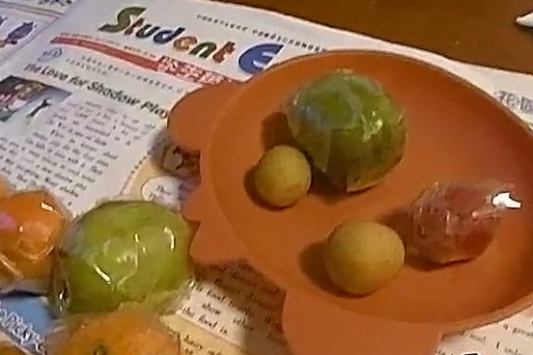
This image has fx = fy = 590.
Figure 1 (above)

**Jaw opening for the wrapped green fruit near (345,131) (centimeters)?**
roughly 4.1 cm

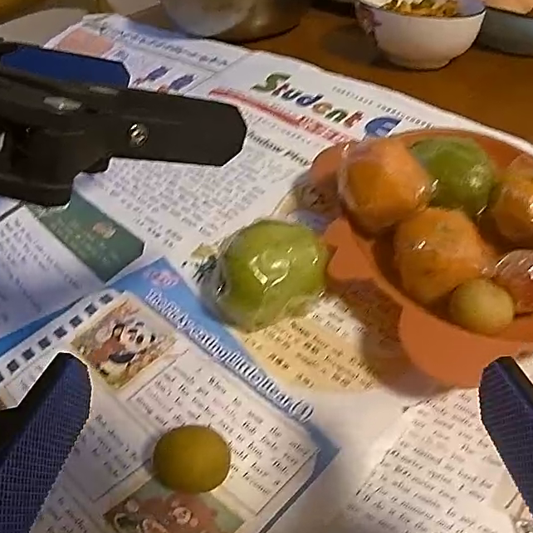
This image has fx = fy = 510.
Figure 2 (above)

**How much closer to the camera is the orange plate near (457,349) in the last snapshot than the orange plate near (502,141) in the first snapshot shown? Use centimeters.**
5.0 cm

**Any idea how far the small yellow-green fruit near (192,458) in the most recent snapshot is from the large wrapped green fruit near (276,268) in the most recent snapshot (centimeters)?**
roughly 8.0 cm

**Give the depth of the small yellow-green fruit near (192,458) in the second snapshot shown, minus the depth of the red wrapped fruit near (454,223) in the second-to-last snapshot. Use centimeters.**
-2.8 cm

